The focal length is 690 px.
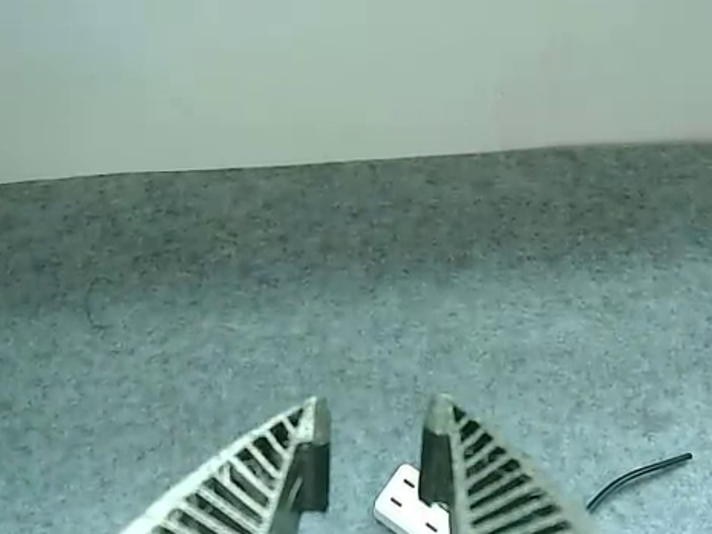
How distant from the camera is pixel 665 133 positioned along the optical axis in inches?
20.42

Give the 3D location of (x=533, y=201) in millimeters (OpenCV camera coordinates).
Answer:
(125, -46, 485)

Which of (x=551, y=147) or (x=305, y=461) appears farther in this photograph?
(x=551, y=147)

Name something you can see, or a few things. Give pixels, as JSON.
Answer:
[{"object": "white outlet socket", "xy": [412, 513]}]

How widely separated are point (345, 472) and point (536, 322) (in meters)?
0.155

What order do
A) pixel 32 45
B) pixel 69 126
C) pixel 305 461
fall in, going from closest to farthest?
pixel 305 461 < pixel 32 45 < pixel 69 126

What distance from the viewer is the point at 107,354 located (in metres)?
0.410

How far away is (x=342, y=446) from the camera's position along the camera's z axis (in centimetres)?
38.5

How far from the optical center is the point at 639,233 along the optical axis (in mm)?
476

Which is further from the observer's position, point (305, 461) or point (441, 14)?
point (441, 14)

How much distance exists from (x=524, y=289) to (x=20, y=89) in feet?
1.077

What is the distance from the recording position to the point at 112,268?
0.441 metres

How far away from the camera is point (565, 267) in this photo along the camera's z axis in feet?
1.502

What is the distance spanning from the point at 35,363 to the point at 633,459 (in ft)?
1.145

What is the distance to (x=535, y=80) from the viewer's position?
0.461 meters

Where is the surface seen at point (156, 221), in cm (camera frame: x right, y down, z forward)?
(-13.0, -3.0, 46.0)

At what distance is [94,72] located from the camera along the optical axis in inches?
16.28

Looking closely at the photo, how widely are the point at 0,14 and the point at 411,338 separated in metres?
0.285
